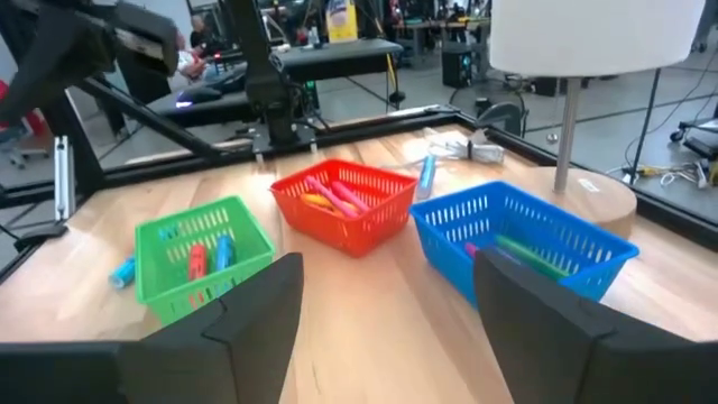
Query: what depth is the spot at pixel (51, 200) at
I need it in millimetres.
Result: 677
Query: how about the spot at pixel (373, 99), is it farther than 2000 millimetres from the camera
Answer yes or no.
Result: Yes.
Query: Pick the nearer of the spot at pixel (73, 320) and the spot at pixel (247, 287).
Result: spot at pixel (247, 287)
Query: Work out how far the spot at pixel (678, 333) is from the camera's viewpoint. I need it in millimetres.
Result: 261
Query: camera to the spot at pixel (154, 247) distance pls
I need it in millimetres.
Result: 393
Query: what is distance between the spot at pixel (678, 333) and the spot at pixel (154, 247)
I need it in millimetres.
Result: 474
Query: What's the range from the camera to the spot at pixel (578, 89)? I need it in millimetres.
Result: 346
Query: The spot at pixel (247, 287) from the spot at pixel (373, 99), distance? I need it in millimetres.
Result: 4155
